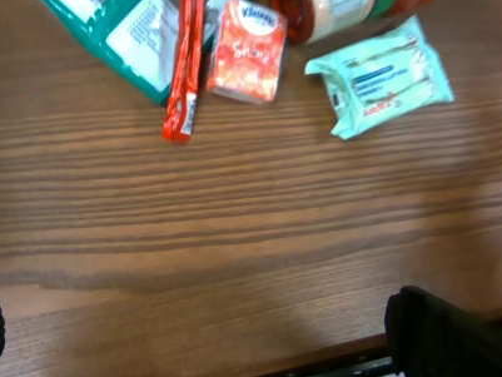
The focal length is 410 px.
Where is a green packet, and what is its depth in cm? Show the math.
Pixel: (383, 75)
Edge pixels: (362, 41), (394, 117)
Size in the image = √((394 − 362)² + (117 − 41)²) = 82 px
True size ≈ 7.1 cm
Distance = focal length × true size / size in the image = 410 × 7.1 / 82 = 35.5 cm
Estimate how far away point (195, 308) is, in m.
0.331
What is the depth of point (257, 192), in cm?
34.7
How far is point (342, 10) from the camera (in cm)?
30.8
